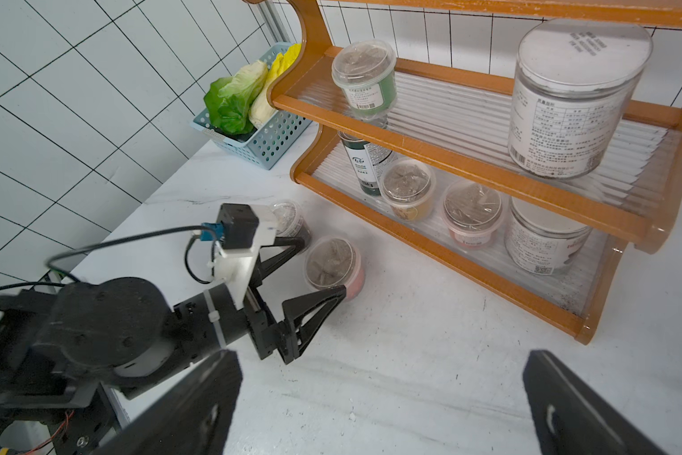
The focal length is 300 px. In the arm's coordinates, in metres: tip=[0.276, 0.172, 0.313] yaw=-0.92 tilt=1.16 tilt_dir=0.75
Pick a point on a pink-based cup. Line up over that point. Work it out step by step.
Pink-based cup: pixel (332, 263)
Where the gripper would land: (442, 430)
Error right in the image ≈ -0.121 m
Error up in the image ≈ 0.164 m
Image right, in the arm's axes = (cos(yaw), sin(yaw)) = (cos(-0.92), sin(-0.92)) = (0.606, -0.796)
Image up, in the arm's axes = (-sin(yaw), cos(yaw)) = (0.796, 0.606)
Move = error right × image right + error up × image up = -0.121 × (0.606, -0.796) + 0.164 × (0.796, 0.606) = (0.057, 0.196) m
Target = tip + move = (0.276, 0.172) + (0.057, 0.196) = (0.333, 0.368) m
Distance to move = √(0.057² + 0.196²) = 0.204 m
Lined up already (within 0.02 m)? 0.204 ≥ 0.02, so no
